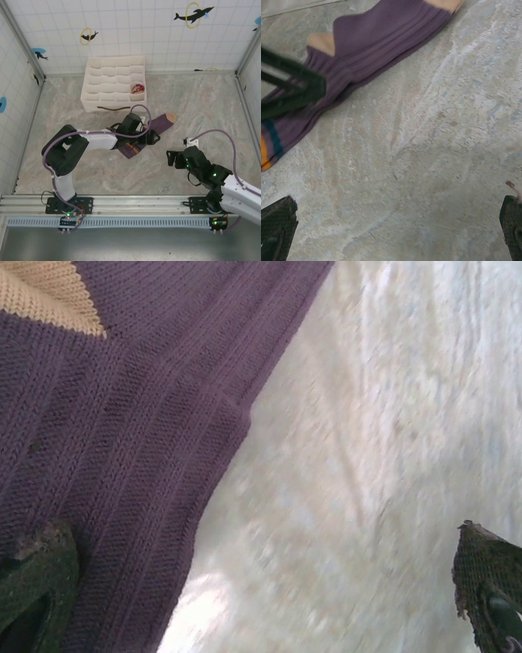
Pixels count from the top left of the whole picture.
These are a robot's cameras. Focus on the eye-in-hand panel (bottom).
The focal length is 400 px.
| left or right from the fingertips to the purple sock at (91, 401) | left |
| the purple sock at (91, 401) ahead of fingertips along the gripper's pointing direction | 1.6cm |
